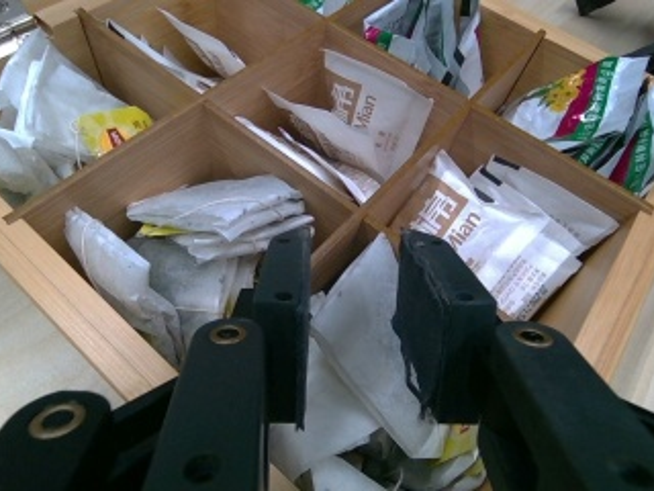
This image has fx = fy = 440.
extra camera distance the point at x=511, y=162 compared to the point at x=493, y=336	9.5 cm
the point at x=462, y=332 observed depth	7.5 cm
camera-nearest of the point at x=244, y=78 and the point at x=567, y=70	The point at x=244, y=78
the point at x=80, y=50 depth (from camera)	17.5 cm
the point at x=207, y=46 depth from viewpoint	18.8 cm
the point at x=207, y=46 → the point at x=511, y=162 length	13.4 cm
